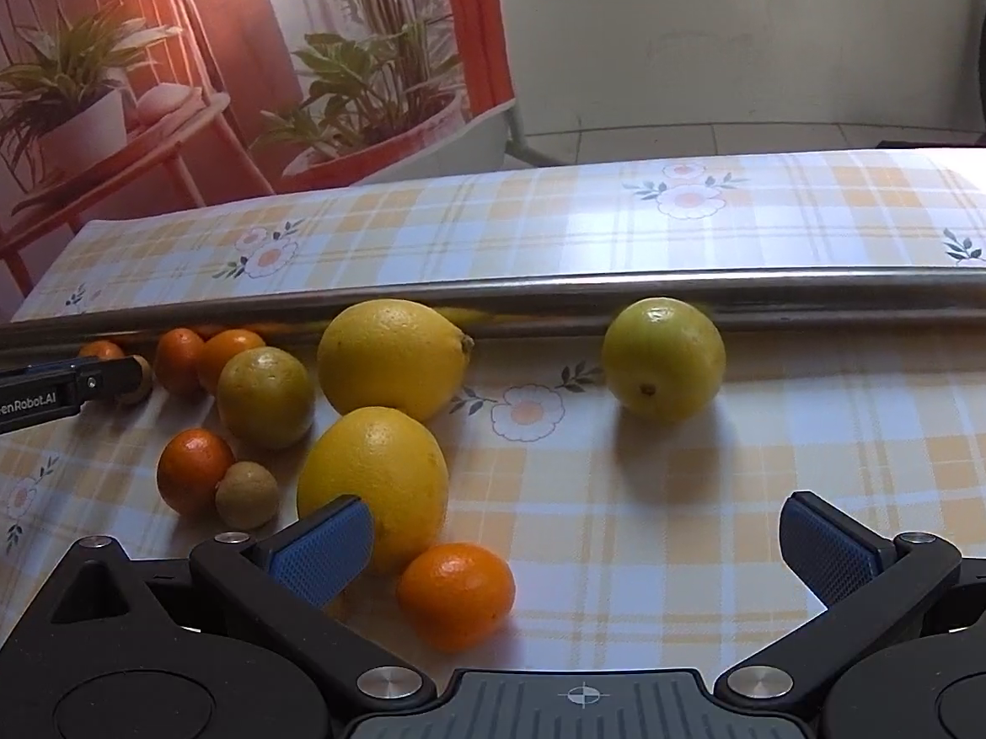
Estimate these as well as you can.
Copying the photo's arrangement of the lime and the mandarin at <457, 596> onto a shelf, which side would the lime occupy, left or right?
Right
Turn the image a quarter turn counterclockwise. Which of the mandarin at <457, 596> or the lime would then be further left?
The lime
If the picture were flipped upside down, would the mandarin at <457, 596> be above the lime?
Yes
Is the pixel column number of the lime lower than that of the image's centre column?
No
